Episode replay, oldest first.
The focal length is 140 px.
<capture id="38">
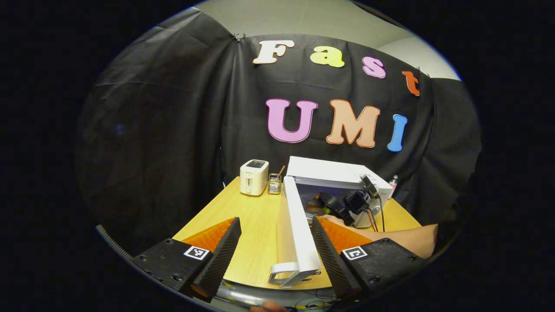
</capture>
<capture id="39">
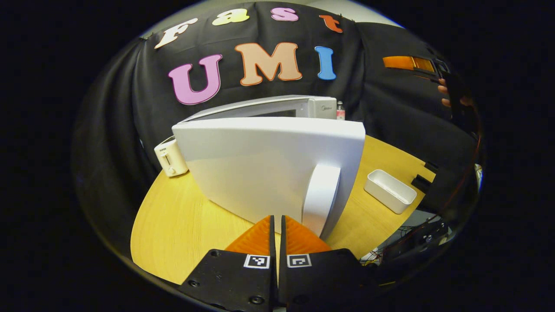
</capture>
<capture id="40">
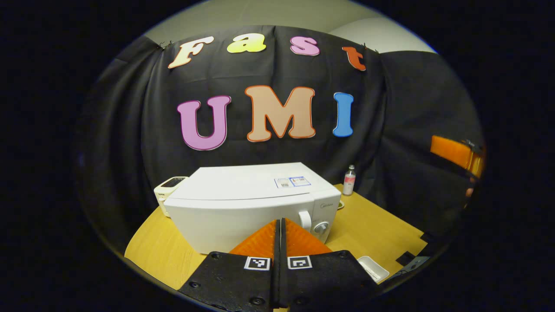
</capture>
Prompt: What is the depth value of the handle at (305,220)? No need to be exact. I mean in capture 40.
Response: The distance from the camera to the handle at (305,220) is 24 cm.

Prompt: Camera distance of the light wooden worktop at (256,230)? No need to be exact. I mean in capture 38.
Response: The camera depth at the light wooden worktop at (256,230) is 43 cm.

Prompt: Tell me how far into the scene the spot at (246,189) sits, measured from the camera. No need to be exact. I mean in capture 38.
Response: In camera coordinates, the spot at (246,189) has a depth of 64 cm.

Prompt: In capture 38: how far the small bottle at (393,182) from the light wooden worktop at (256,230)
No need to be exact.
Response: Between the small bottle at (393,182) and the light wooden worktop at (256,230), the distance is 81 cm.

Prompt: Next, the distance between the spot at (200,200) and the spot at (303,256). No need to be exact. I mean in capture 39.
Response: The spot at (200,200) and the spot at (303,256) sit about 36 cm from each other.

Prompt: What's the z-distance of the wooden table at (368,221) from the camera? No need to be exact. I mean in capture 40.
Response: Along the camera's viewing axis, the wooden table at (368,221) is 41 cm out.

